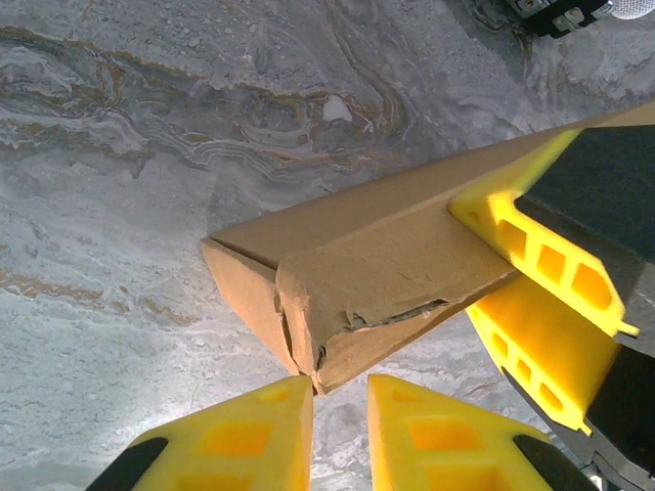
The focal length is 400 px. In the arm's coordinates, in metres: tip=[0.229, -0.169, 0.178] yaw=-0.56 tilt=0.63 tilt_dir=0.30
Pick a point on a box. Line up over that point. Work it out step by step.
Box: at (342, 276)
Where the gripper would land: (302, 370)
Error right in the image ≈ 0.009 m
Error up in the image ≈ 0.027 m
Image right, in the arm's axes = (cos(yaw), sin(yaw)) = (cos(-0.56), sin(-0.56)) = (0.847, -0.531)
Image up, in the arm's axes = (-sin(yaw), cos(yaw)) = (0.531, 0.847)
Move = error right * image right + error up * image up = 0.009 * (0.847, -0.531) + 0.027 * (0.531, 0.847) = (0.022, 0.018) m
Goal = tip + move = (0.229, -0.169) + (0.022, 0.018) = (0.251, -0.151) m
Distance to move = sqrt(0.022^2 + 0.018^2) = 0.028 m
Lined up to begin with (within 0.02 m)? 0.028 >= 0.02, so no
